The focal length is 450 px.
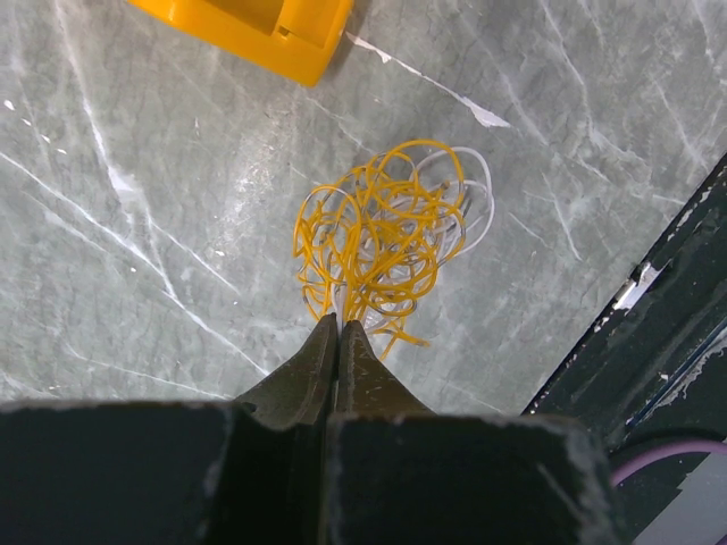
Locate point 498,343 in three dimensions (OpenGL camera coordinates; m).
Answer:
(0.079, -0.040, -0.258)

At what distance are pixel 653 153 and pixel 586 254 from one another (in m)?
0.058

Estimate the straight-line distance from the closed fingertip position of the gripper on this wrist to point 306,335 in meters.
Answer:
0.112

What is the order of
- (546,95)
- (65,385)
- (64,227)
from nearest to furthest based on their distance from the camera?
1. (546,95)
2. (64,227)
3. (65,385)

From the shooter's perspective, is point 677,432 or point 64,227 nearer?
point 64,227

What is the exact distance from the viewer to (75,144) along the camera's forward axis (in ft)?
0.715

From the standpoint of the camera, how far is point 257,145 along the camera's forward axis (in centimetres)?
21.8

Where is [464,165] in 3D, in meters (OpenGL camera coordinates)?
(0.051, 0.055, -0.221)

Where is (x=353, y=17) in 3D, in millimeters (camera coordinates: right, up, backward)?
(-4, 115, -197)

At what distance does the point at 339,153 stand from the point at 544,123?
101 mm

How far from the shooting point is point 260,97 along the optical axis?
0.210m

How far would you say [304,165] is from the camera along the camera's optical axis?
221mm

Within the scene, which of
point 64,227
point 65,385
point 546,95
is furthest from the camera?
point 65,385

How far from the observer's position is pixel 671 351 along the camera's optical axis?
0.841 feet

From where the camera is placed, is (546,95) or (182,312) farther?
(182,312)

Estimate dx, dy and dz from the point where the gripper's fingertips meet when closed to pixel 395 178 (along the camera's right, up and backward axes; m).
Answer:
(0.023, 0.066, -0.073)

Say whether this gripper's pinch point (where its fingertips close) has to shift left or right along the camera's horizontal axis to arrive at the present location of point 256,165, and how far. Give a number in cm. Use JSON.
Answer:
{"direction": "left", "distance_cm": 4.7}

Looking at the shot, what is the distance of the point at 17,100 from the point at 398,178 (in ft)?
0.612

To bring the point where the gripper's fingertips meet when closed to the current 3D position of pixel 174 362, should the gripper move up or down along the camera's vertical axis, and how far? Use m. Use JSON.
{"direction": "down", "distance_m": 0.034}

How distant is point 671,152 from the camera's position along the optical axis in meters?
0.218

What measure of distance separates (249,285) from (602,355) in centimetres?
20.8

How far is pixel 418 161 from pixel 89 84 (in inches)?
6.34

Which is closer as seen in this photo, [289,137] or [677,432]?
[289,137]

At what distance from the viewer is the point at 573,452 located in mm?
32

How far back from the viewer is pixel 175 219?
0.232 metres

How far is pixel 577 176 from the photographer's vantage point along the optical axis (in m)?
0.222

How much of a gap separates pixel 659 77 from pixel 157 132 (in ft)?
0.789
